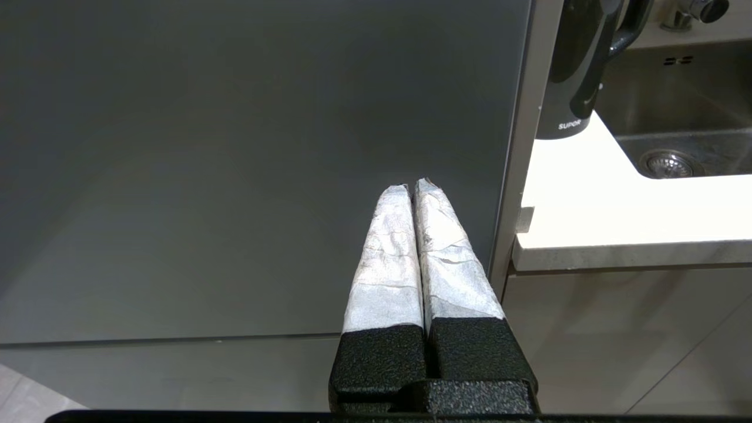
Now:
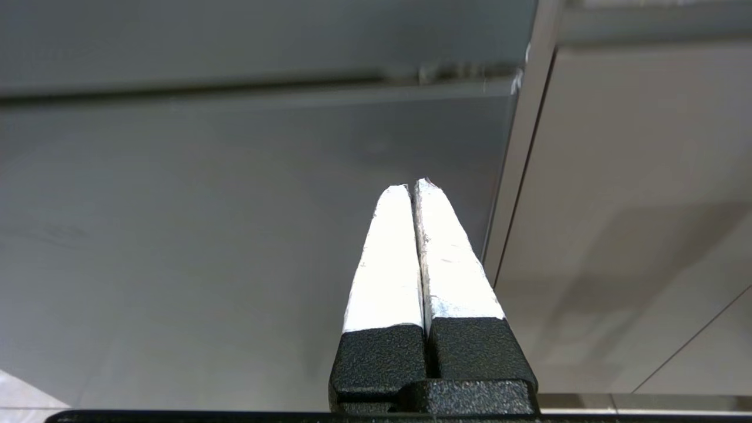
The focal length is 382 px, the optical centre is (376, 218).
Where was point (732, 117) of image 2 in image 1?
[626, 301]
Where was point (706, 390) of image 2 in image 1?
out of view
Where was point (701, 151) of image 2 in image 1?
[613, 315]
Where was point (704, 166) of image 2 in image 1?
[617, 320]
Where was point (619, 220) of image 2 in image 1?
[567, 344]
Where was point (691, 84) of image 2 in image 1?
[596, 290]
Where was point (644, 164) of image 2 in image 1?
[577, 320]
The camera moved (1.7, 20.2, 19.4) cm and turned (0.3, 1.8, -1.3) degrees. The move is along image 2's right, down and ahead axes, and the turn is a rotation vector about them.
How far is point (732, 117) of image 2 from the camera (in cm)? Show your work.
In image 1: (626, 301)
Lens distortion: small
Without the rotation = (626, 301) rotated by (-0.3, -1.8, 1.3) degrees = (608, 307)
Shift in y = 307 - 117 = 190 px
Pixels from centre = 307 - 218 = 89 px
Depth = (focal length · move down - pixels from centre · move ahead) / shift = (382 · 20.2 - 89 · 19.4) / 190 = (7716.4 - 1726.6) / 190 = 5989.8 / 190 = 31.5 cm
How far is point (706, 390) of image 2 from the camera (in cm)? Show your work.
In image 1: out of view, so can't triangulate
Estimated depth ≈ 72.1 cm
